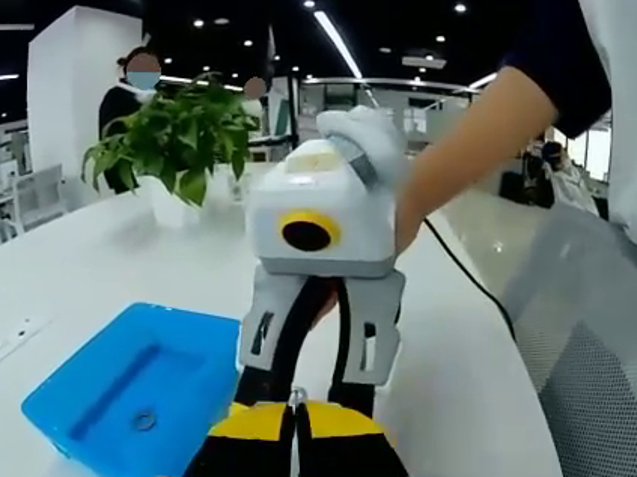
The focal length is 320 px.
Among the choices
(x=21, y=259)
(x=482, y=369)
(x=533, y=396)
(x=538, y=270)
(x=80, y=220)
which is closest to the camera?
(x=533, y=396)

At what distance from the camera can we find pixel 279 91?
1.987 meters

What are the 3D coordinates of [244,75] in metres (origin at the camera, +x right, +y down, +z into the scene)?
(-1.187, -2.771, 4.778)

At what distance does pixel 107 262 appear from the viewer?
48.3cm

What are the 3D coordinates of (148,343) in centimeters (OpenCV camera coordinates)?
(-17.1, 10.5, 27.6)

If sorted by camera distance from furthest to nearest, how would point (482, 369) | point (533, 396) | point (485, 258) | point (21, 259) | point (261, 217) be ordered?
1. point (485, 258)
2. point (21, 259)
3. point (482, 369)
4. point (533, 396)
5. point (261, 217)

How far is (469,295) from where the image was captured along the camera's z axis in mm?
401

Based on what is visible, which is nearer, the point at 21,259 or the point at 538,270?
the point at 538,270

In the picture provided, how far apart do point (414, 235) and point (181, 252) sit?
439 millimetres

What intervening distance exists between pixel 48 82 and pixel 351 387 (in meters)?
3.806

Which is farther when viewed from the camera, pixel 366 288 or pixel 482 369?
pixel 482 369

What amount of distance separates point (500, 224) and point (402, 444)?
4.309 m

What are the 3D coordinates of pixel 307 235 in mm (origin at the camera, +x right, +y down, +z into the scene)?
(-5, -1, 146)

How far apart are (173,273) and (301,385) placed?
0.299 meters

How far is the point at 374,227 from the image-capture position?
0.150m

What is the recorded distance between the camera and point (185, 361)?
0.886 ft

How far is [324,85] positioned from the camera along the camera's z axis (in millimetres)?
5562

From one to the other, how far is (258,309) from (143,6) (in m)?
4.176

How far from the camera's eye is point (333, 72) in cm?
552.1

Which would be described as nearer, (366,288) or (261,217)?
(261,217)

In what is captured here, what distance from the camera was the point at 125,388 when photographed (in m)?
0.223

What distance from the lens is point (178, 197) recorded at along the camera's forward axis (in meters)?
0.648

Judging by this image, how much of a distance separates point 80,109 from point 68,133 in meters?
0.265
